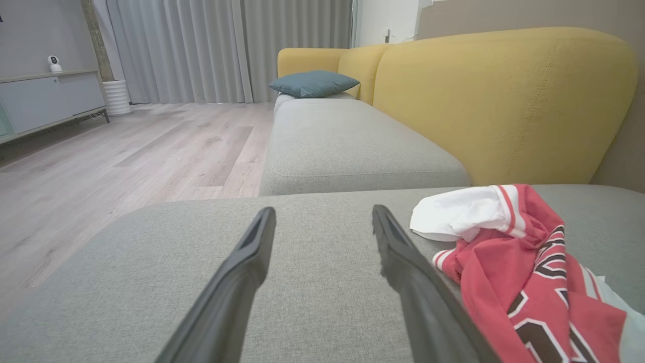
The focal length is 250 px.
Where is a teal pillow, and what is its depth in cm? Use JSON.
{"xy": [316, 83], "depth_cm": 160.2}
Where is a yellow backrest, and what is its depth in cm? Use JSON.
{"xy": [516, 96], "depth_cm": 56.2}
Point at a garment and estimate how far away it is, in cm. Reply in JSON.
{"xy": [550, 315], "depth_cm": 15.8}
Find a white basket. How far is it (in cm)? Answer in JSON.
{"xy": [119, 109], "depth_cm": 263.5}
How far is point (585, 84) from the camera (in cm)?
50.1
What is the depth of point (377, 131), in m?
0.822
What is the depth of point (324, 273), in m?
0.265
